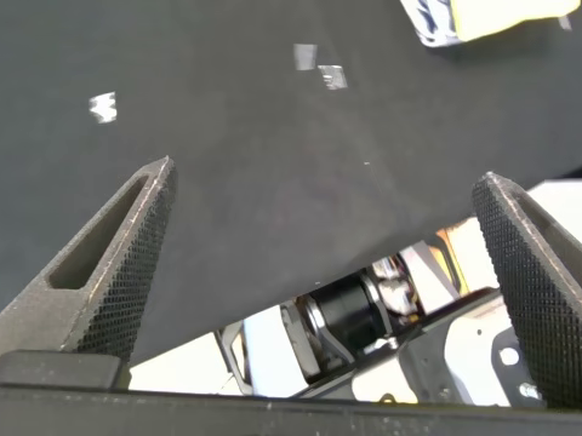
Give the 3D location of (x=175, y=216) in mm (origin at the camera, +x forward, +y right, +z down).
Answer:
(365, -108, -2)

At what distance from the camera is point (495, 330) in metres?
0.417

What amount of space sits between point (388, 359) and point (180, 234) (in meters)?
0.233

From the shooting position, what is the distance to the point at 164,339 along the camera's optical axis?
353mm

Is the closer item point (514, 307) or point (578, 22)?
point (514, 307)

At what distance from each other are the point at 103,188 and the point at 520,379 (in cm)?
45.5

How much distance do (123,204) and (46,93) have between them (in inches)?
12.85

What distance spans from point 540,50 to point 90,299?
580mm

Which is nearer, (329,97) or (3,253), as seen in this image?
(3,253)

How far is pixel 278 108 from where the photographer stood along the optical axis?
0.396 metres

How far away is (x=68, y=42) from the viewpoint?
356mm

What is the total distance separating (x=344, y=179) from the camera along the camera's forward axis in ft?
1.337

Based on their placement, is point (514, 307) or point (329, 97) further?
point (329, 97)

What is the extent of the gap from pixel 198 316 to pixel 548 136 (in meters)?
0.455

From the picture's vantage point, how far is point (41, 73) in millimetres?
348

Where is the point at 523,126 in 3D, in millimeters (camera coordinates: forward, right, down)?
(466, 276, -109)

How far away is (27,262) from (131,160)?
125 millimetres

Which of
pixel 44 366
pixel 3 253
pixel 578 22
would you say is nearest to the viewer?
pixel 44 366

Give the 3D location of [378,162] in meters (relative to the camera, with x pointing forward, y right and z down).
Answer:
(0.418, 0.093, -0.059)

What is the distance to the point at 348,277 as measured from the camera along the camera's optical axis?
1.398 feet

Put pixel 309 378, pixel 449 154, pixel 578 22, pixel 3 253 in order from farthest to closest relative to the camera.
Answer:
pixel 578 22
pixel 449 154
pixel 309 378
pixel 3 253

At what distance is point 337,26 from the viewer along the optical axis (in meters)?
0.420

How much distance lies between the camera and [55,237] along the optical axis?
1.110 feet
